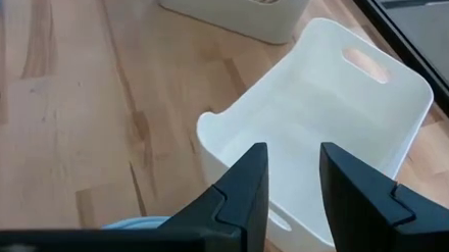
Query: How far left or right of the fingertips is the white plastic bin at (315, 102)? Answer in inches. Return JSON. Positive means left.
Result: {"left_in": -1.6}
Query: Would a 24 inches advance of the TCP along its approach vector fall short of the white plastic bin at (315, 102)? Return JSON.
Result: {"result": false}
